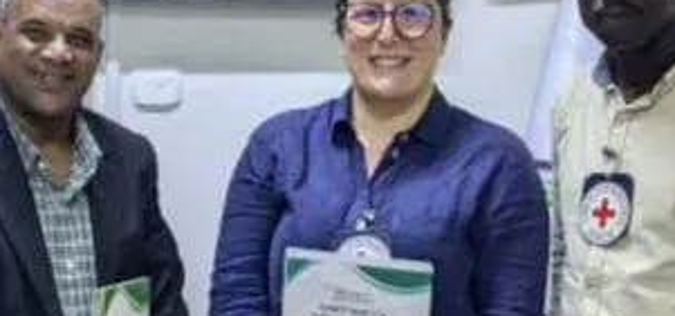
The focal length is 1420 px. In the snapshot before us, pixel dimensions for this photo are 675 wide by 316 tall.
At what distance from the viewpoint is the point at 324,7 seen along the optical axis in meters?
3.22

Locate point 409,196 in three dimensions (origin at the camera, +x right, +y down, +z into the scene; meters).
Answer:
(0.10, 0.05, 2.03)

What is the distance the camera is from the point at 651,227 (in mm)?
2085

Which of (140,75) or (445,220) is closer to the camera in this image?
(445,220)

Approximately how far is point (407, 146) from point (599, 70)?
36 cm

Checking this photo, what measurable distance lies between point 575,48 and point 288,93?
2.07ft

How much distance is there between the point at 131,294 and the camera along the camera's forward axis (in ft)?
7.06

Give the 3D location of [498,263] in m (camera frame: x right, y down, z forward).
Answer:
(0.23, 0.15, 2.04)

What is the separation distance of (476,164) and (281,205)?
29cm

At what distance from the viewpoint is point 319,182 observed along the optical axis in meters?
2.06

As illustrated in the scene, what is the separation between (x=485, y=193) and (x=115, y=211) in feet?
1.85

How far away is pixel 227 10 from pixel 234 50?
9 cm

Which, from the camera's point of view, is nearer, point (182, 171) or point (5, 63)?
point (5, 63)

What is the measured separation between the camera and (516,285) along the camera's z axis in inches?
80.0

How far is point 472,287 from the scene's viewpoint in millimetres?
2046

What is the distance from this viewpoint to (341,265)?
198 centimetres

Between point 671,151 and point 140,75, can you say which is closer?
point 671,151

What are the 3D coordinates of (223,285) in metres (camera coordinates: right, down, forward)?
(-0.17, 0.19, 2.10)

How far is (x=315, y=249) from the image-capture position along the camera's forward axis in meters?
2.01

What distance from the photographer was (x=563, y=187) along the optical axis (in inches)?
87.0

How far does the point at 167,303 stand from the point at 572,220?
2.11 feet
